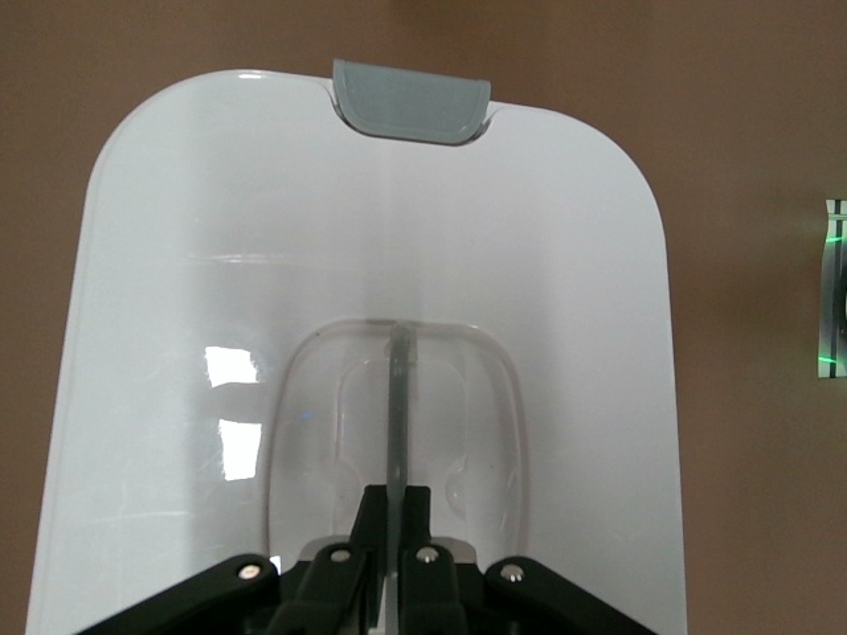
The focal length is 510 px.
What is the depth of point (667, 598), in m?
0.19
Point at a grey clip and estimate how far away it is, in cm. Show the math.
Pixel: (387, 102)
Edge pixels: (336, 95), (484, 116)
Apparent size = √((484 - 336)² + (116 - 95)²) = 149 px
True size ≈ 5.9 cm
Distance = focal length × true size / apparent size = 510 × 5.9 / 149 = 20.2 cm
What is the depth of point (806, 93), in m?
0.49
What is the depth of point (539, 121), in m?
0.21
